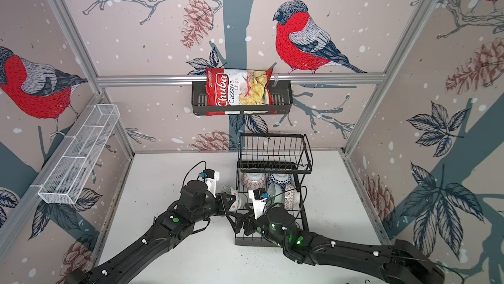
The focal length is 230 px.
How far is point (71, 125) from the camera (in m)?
0.823
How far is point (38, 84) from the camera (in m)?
0.692
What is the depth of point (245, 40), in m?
0.867
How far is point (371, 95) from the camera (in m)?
1.012
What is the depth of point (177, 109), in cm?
107.7
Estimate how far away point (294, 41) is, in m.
0.868
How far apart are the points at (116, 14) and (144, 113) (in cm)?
40.3
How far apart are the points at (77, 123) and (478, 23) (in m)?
1.251
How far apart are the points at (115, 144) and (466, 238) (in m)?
1.384
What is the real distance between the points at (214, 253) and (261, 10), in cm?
89.9
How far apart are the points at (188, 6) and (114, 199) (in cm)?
87.8
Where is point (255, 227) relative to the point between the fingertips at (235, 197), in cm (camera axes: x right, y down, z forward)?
6.1, 8.2, -7.9
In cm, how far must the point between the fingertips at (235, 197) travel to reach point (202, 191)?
20.6
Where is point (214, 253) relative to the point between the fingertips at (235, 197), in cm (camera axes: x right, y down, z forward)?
-7.8, 23.1, 11.0
